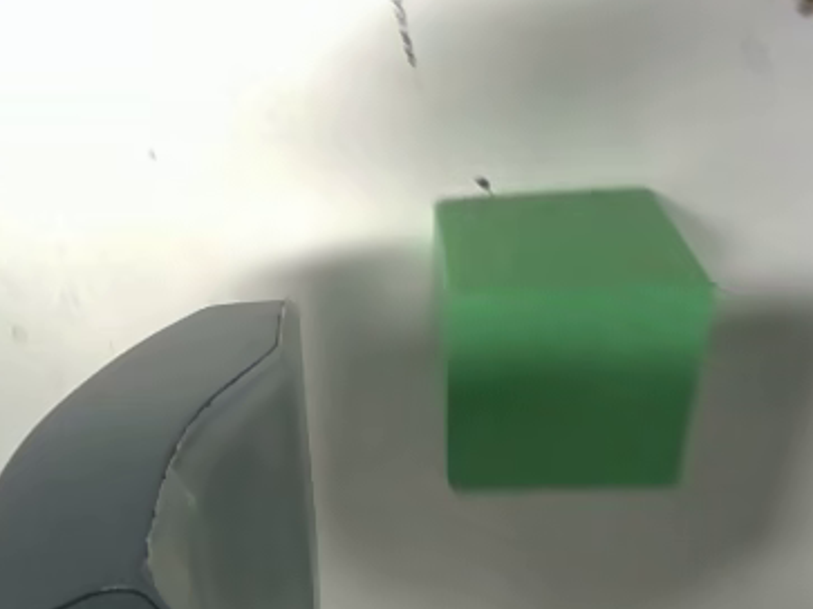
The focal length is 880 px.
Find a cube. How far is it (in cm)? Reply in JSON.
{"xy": [569, 330], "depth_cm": 13.4}
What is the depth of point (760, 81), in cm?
14.7
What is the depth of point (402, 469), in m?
0.20
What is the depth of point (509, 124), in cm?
15.4
